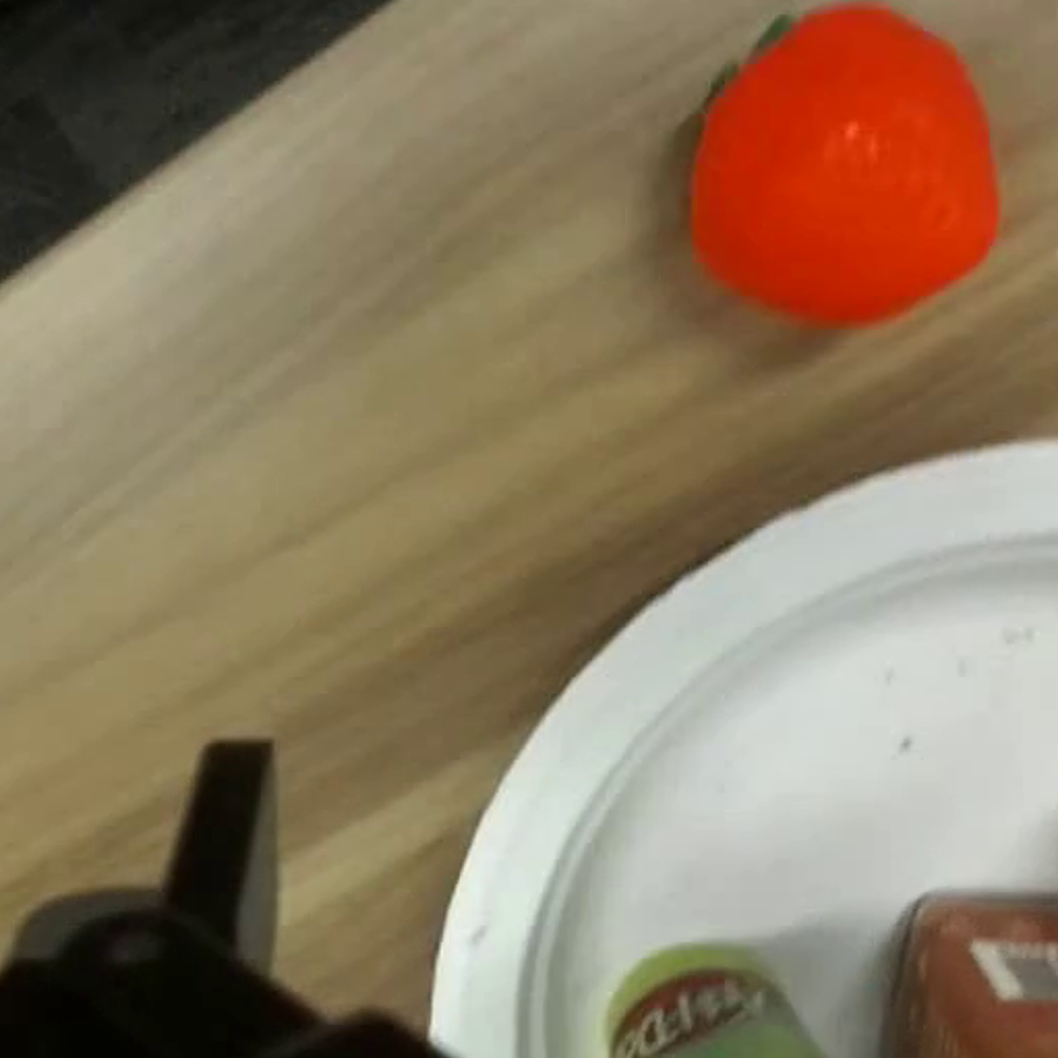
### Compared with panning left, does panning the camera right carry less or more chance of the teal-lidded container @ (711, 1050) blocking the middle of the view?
more

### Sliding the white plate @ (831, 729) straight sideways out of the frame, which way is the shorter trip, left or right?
right

